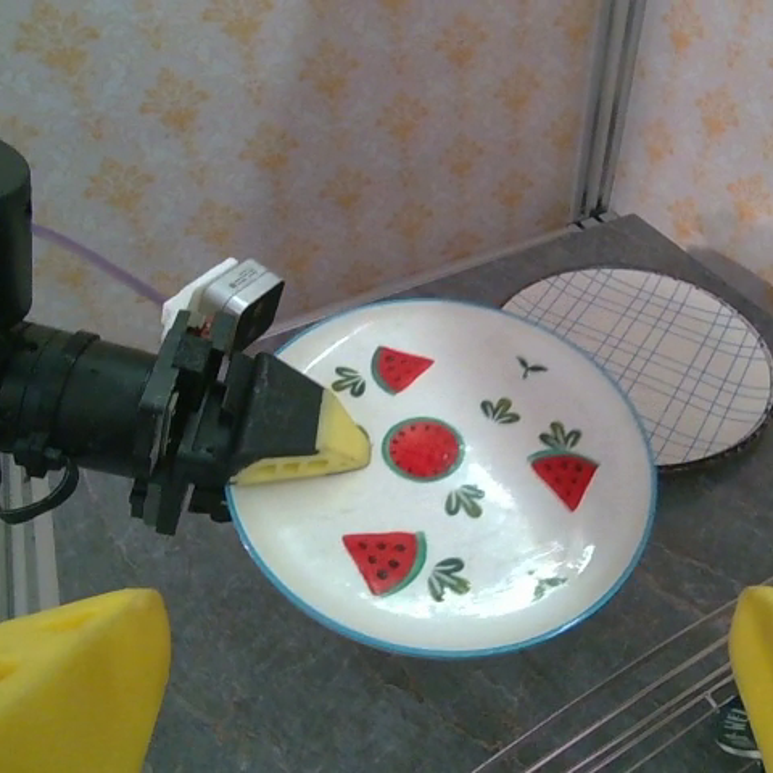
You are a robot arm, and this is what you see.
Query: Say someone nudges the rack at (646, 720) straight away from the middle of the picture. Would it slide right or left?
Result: right
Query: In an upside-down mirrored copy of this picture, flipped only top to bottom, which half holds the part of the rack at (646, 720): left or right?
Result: right
